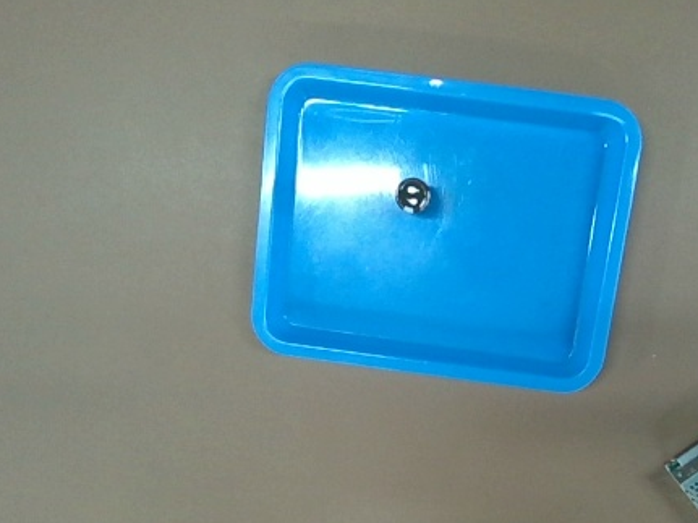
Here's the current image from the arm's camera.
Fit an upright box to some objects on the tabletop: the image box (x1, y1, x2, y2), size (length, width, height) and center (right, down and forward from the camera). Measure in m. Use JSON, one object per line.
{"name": "blue plastic tray", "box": [253, 65, 641, 392], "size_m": [0.329, 0.262, 0.042], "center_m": [0.084, -0.026, 0.580]}

